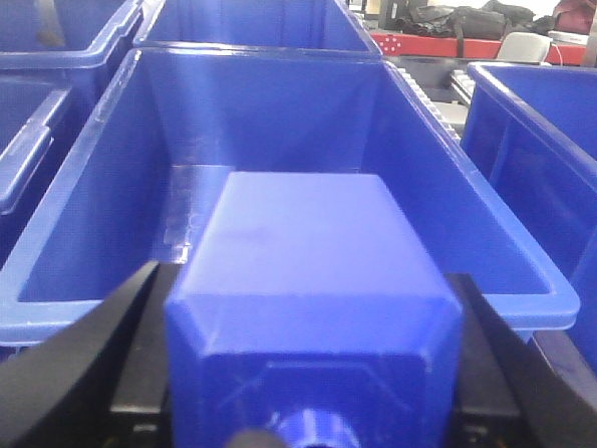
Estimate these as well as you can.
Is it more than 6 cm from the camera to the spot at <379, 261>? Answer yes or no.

Yes

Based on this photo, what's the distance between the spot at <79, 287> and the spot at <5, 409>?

34.6 cm

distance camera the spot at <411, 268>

8.1 cm

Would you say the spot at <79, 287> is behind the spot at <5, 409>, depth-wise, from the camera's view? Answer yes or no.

Yes

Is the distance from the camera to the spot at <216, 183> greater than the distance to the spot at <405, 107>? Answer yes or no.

Yes

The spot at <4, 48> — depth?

79.0 cm

